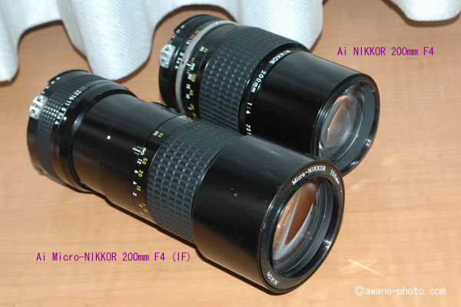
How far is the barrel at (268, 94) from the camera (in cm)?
60.3
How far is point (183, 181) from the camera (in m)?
0.523
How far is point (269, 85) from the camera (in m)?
0.570
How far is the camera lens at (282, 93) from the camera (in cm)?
60.3
